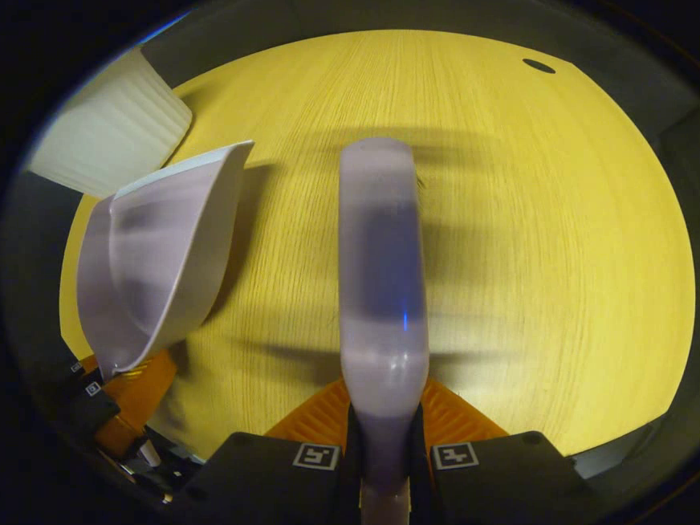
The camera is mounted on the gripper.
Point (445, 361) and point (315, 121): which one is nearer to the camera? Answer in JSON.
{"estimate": "point (445, 361)"}
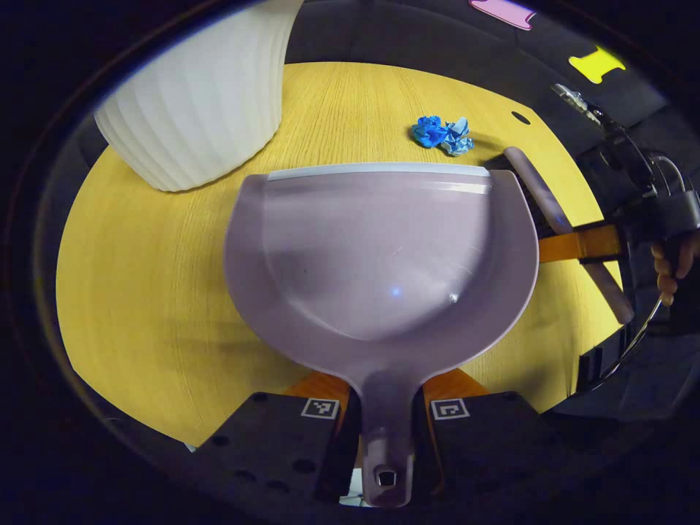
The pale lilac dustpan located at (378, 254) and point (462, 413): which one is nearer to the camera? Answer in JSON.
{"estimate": "point (462, 413)"}
